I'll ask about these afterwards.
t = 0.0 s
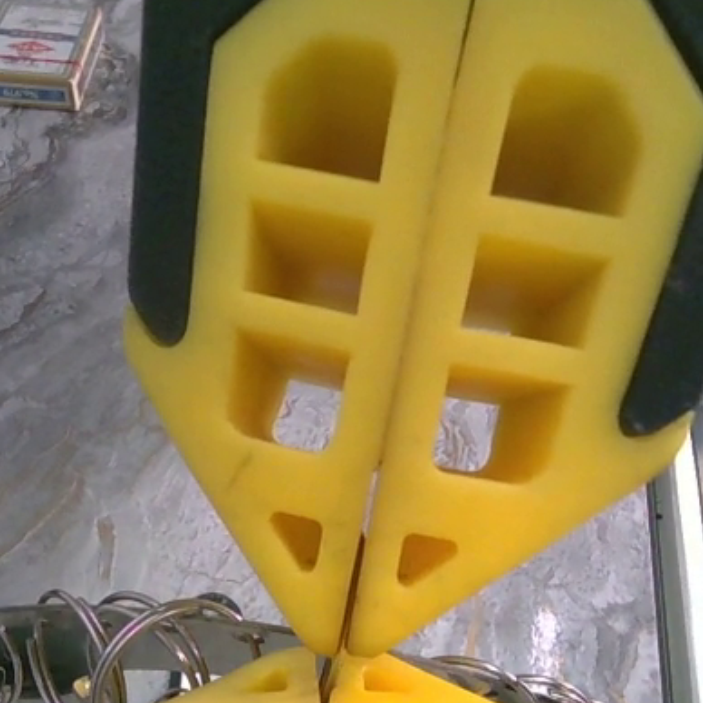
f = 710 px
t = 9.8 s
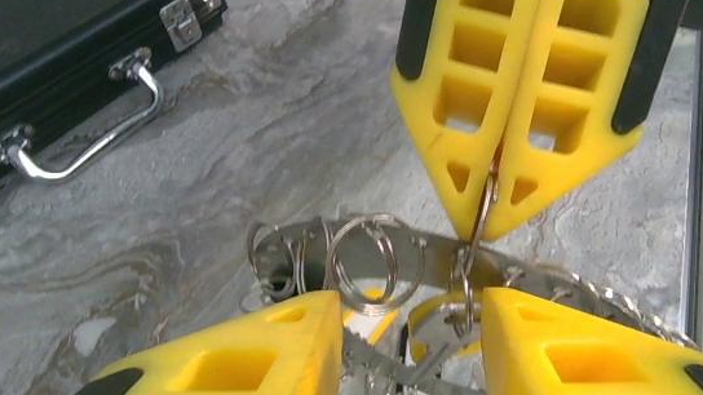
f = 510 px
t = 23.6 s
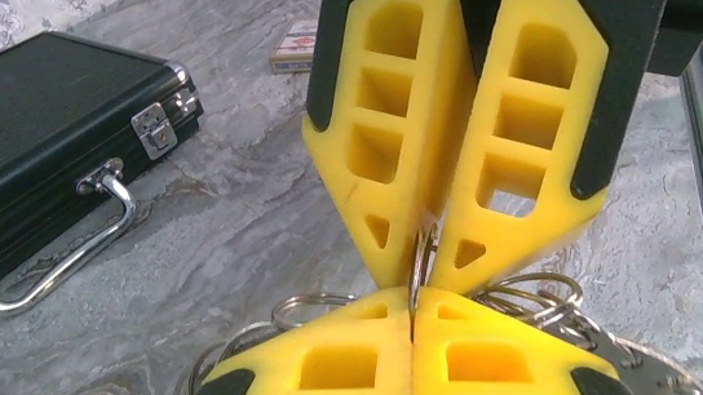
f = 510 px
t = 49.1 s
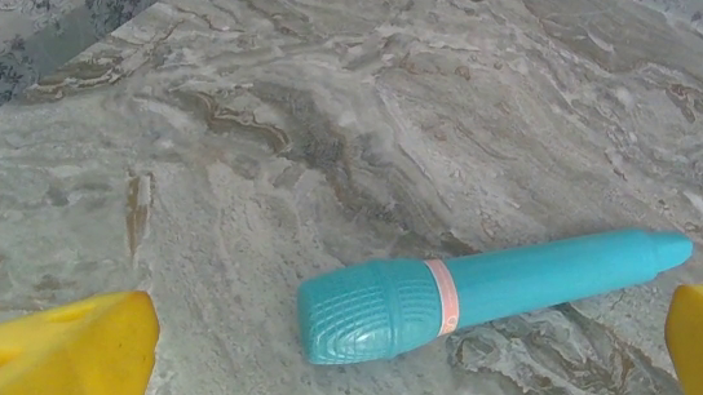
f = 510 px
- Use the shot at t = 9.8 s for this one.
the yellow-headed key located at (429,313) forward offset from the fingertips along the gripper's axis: 19 mm
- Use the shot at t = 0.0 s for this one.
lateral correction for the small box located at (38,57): left
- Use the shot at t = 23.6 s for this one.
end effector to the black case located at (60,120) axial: 250 mm
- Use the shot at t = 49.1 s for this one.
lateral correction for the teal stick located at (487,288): right
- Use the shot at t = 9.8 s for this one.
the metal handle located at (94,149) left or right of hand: left
